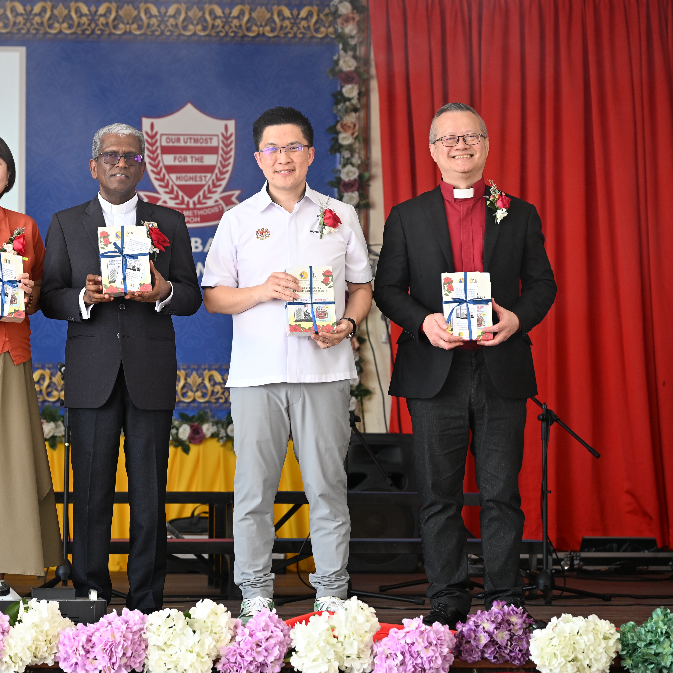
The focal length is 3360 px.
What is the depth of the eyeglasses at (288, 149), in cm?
1085.0
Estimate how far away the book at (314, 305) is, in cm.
1032.0
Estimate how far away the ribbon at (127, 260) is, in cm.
1056.0
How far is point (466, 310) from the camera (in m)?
10.245
